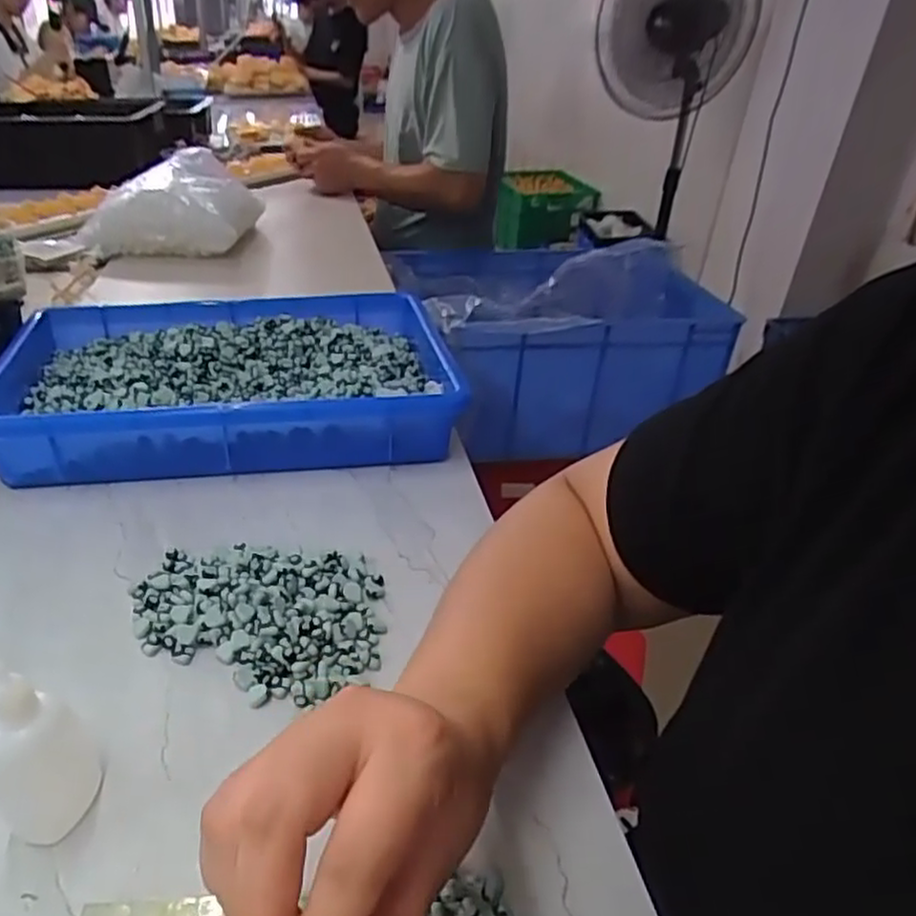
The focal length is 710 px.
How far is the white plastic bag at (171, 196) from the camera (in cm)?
112.2
